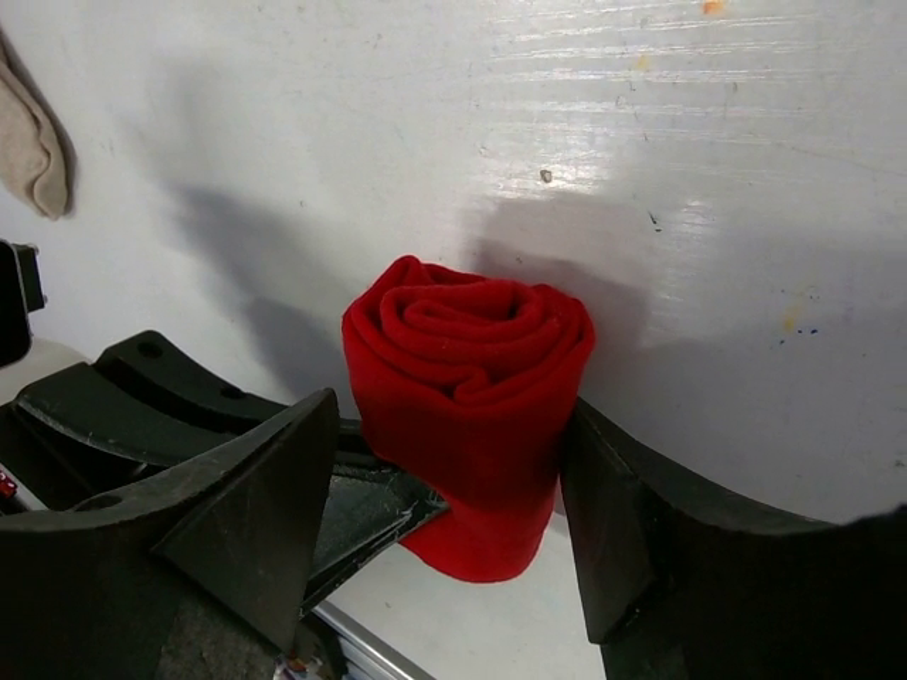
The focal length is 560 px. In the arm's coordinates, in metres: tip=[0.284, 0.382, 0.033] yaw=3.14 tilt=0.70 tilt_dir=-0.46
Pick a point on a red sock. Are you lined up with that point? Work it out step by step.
Red sock: at (468, 361)
Going straight down, the gripper lands at: (486, 371)
Gap right in the image ≈ 0.021 m (measured parallel to the ground, though from here the point appears left of the landing spot)
Gap up in the image ≈ 0.034 m
Image right, in the arm's axes = (cos(yaw), sin(yaw)) = (cos(3.14), sin(3.14)) = (-1.000, 0.002)
Image up, in the arm's axes = (-sin(yaw), cos(yaw)) = (-0.002, -1.000)
Move = gap right × image right + gap up × image up = 0.021 × (-1.000, 0.002) + 0.034 × (-0.002, -1.000) = (-0.021, -0.034) m
Target = tip + move = (0.284, 0.382) + (-0.021, -0.034) = (0.263, 0.348) m
Length of the move = √((-0.021)² + (-0.034)²) = 0.040 m
Lined up (within 0.02 m)? 0.040 ≥ 0.02, so no
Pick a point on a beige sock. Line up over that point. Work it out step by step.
Beige sock: at (33, 169)
Going straight down, the gripper lands at: (486, 371)
Gap right in the image ≈ -0.247 m
Gap up in the image ≈ 0.022 m
Image right, in the arm's axes = (cos(yaw), sin(yaw)) = (cos(3.14), sin(3.14)) = (-1.000, 0.002)
Image up, in the arm's axes = (-sin(yaw), cos(yaw)) = (-0.002, -1.000)
Move = gap right × image right + gap up × image up = -0.247 × (-1.000, 0.002) + 0.022 × (-0.002, -1.000) = (0.247, -0.022) m
Target = tip + move = (0.284, 0.382) + (0.247, -0.022) = (0.531, 0.360) m
Length of the move = √(0.247² + (-0.022)²) = 0.248 m
Lined up before moving (within 0.02 m)? 0.248 ≥ 0.02, so no
